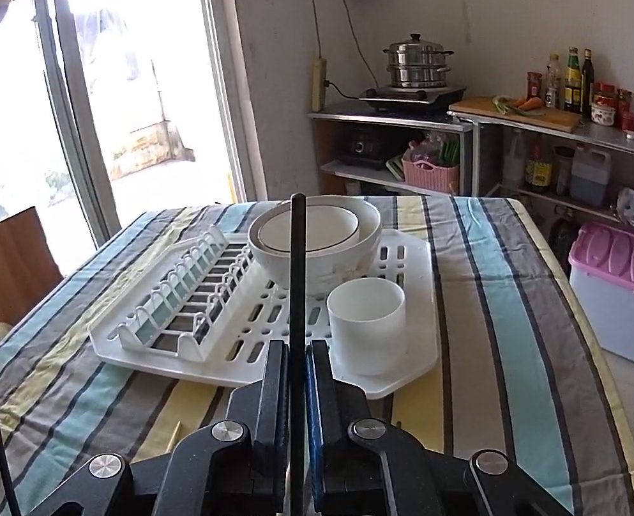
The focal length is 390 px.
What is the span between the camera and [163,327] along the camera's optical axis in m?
0.434

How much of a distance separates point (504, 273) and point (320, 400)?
0.442m

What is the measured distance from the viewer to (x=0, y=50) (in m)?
0.834

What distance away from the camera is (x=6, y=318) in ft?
3.216

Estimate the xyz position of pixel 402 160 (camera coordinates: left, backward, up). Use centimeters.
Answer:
(-33.6, -147.8, 37.8)

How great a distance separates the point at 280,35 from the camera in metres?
1.420

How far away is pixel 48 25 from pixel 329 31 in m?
1.181

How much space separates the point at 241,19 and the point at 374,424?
1.567 m

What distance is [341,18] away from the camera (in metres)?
1.587

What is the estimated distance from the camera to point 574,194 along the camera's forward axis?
1.301m

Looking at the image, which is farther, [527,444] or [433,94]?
[433,94]

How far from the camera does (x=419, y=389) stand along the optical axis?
33.4cm

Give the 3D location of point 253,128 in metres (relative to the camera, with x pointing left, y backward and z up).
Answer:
(0.251, -1.517, 0.521)

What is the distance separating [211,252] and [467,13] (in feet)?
5.175

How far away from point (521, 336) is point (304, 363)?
1.115 ft

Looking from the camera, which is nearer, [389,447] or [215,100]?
[389,447]

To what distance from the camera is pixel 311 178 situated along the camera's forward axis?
5.934ft

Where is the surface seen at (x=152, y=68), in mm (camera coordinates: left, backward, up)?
(1189, -2473, 1395)

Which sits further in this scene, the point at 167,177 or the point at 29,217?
the point at 167,177

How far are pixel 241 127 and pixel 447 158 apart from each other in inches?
32.88

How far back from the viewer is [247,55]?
53.81 inches

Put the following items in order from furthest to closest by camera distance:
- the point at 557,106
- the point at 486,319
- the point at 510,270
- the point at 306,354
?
the point at 557,106 → the point at 510,270 → the point at 486,319 → the point at 306,354

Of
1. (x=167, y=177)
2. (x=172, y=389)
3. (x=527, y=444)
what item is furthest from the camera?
(x=167, y=177)
